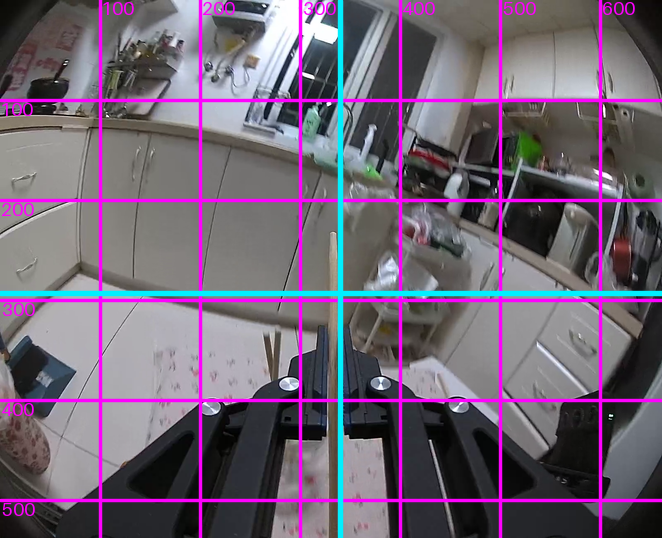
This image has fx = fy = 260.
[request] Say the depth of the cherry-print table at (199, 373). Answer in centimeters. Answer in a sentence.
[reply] From the viewpoint of this photo, the cherry-print table at (199, 373) is 31.7 centimetres away.
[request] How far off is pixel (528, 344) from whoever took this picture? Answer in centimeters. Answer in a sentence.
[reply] In this image, the depth of pixel (528, 344) is roughly 68.2 centimetres.
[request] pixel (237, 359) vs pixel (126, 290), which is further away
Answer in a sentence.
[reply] Between pixel (237, 359) and pixel (126, 290), the object deeper in the scene is pixel (126, 290).
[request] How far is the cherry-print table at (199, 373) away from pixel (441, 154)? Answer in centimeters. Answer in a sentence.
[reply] The distance separating the cherry-print table at (199, 373) and pixel (441, 154) is roughly 152.1 centimetres.
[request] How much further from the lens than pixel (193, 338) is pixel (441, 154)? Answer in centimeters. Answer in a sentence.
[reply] The extra depth of pixel (441, 154) over pixel (193, 338) is 37.2 centimetres.
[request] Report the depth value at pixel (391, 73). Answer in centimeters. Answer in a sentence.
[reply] Seen from the camera, pixel (391, 73) lies at a depth of 136.4 centimetres.
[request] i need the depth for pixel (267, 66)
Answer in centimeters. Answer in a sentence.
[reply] The distance between the lens and pixel (267, 66) is 114.5 centimetres.
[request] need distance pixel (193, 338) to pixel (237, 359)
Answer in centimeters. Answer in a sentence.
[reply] Between pixel (193, 338) and pixel (237, 359), the distance is 67.9 centimetres.
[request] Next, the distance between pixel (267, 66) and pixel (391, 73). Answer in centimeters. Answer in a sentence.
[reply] The distance from pixel (267, 66) to pixel (391, 73) is 85.2 centimetres.
